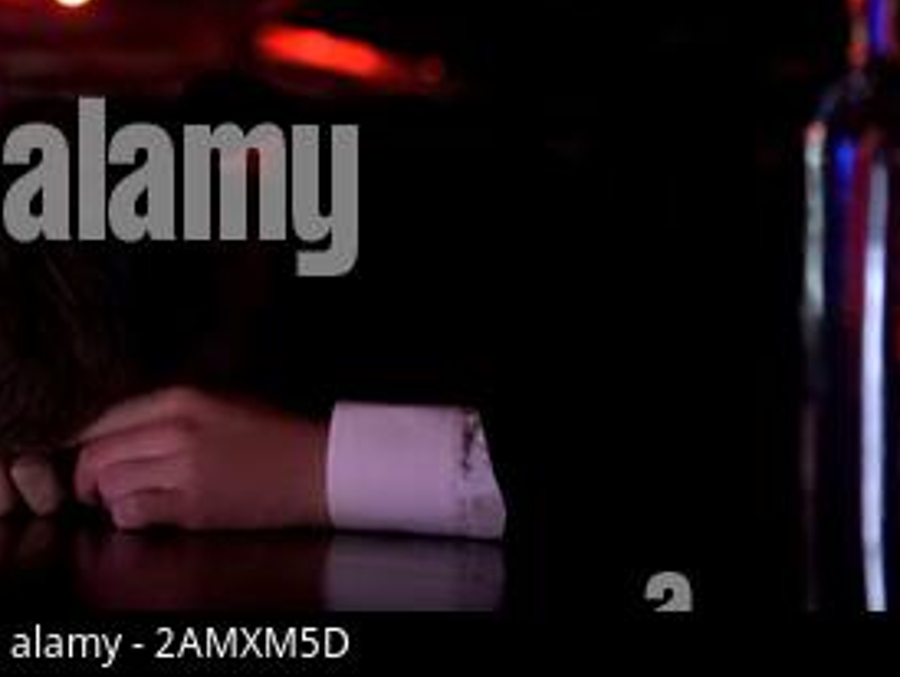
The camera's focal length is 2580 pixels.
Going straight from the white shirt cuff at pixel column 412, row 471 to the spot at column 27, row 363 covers 0.19 meters.
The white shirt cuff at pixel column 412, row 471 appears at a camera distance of 1.23 meters.
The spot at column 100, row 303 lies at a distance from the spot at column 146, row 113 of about 0.11 meters.
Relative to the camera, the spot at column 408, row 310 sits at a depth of 1.36 meters.
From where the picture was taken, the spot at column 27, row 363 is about 1.21 meters away.
